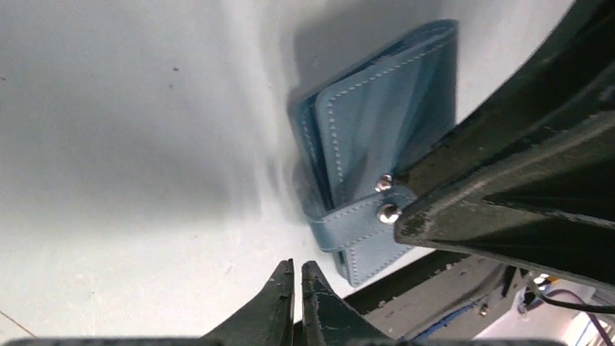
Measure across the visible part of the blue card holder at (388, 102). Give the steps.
Real size: about 10.3 cm
Edge pixels: (373, 57), (373, 275)
Size in the image = 275 - 57 = 218 px
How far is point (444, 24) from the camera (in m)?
0.162
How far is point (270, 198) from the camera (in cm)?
15.6
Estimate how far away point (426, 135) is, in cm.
17.5
